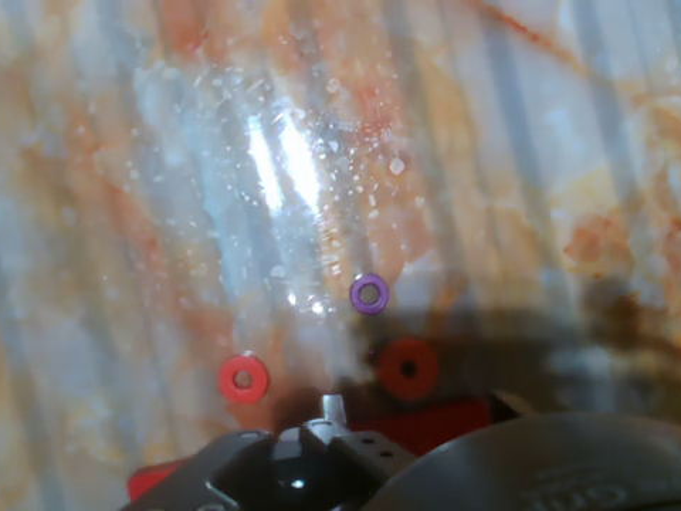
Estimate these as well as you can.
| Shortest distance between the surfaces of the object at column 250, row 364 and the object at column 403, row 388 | 2.2 inches |
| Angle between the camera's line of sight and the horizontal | 88° |
